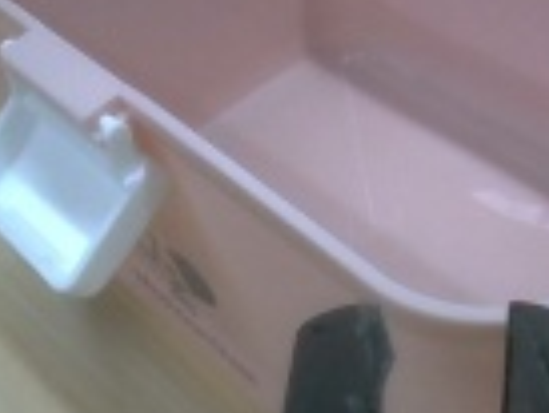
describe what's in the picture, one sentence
An open, empty-looking pink plastic box with a white latch on its side sits on a wood-toned surface, with two dark gripper fingers at the bottom edge.
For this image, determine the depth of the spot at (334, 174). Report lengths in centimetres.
Looks like 32.6 centimetres.
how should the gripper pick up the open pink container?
Pinch the rim, lift gently
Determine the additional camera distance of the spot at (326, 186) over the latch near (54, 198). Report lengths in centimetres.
It's 13.4 centimetres deeper.
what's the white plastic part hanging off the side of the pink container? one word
Latch
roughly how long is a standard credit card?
A standard credit card is about 8.6 cm long.
